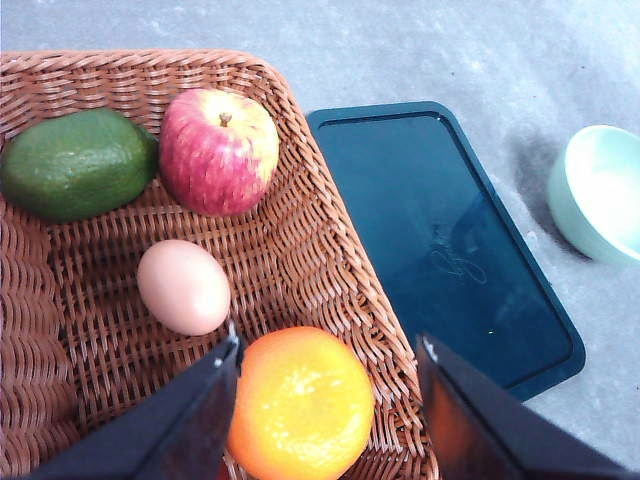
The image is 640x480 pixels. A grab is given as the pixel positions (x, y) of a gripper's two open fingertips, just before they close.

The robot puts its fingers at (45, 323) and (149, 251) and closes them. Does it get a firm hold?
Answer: No

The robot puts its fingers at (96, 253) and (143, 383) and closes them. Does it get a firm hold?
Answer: No

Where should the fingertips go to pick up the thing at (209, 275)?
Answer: [[133, 332], [225, 265]]

